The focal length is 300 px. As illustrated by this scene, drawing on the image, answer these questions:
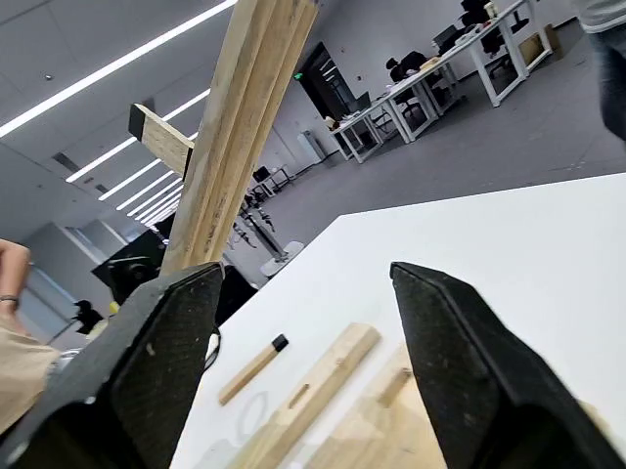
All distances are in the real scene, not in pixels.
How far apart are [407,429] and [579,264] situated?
0.683 feet

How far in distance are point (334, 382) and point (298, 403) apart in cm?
4.2

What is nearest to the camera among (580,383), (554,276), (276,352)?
(580,383)

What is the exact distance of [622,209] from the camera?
27.3 centimetres

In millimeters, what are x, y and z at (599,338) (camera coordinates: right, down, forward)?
(201, 59, 204)

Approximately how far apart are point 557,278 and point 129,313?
1.066 ft

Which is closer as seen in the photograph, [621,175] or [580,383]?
[580,383]

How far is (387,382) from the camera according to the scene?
25.4cm

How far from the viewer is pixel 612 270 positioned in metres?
0.236

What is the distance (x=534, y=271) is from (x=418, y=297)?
27.6 cm

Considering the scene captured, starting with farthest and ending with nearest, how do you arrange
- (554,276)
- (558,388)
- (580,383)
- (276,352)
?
(276,352) → (554,276) → (580,383) → (558,388)

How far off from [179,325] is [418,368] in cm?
6.4

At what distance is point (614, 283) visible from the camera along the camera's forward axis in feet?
0.743

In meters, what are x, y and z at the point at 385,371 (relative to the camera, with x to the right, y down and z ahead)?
(0.069, 0.106, 0.265)

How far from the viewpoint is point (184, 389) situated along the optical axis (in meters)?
0.072

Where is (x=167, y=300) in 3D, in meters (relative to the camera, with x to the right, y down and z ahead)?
(-0.032, 0.011, 0.067)

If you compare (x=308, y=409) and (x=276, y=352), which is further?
(x=276, y=352)

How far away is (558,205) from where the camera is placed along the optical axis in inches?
12.99

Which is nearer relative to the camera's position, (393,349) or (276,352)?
(393,349)

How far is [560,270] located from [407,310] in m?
0.264

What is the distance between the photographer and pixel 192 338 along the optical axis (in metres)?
0.076

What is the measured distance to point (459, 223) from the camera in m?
0.428

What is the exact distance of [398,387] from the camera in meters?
0.247
